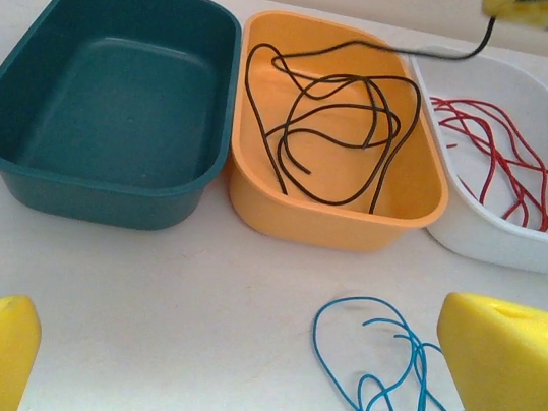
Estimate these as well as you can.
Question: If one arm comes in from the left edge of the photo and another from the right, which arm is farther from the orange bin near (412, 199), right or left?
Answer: left

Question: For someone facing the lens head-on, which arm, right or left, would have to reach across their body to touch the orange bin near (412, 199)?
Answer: right

